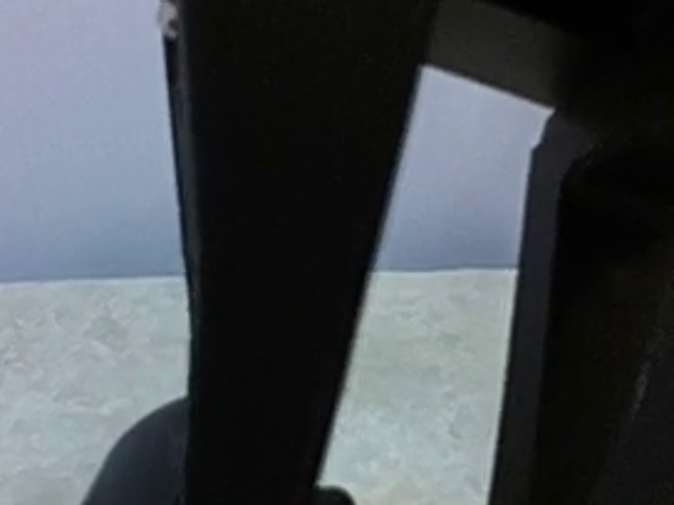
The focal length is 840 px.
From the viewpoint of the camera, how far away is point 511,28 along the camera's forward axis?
0.304 ft

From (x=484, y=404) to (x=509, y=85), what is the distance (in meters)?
0.465

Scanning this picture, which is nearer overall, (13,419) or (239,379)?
(239,379)

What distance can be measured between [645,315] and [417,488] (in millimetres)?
410

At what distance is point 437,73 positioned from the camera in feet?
2.378

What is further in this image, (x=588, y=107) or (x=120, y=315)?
(x=120, y=315)

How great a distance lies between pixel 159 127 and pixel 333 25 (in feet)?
2.442

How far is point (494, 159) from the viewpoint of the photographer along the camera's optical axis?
753 mm

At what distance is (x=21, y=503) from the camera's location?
1.558ft

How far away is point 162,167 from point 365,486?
0.411 metres

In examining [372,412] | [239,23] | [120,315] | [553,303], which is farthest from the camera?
[120,315]

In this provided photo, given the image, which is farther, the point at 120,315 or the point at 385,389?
the point at 120,315

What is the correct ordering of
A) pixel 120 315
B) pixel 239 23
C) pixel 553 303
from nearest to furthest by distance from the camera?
pixel 239 23 → pixel 553 303 → pixel 120 315

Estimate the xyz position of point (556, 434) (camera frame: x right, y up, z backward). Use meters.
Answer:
(0.021, -0.017, -0.076)

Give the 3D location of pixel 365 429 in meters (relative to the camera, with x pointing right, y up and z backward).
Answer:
(0.018, -0.113, -0.529)

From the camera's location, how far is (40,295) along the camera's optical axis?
733 millimetres

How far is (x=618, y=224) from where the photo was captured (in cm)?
9.1

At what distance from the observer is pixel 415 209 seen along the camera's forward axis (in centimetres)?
77.6

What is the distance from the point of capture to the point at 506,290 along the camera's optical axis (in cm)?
69.1

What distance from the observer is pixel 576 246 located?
3.49 inches

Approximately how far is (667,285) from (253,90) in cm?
6.2

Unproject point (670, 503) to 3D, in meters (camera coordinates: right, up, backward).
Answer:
(0.022, -0.016, -0.051)

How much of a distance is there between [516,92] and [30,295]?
27.50 inches
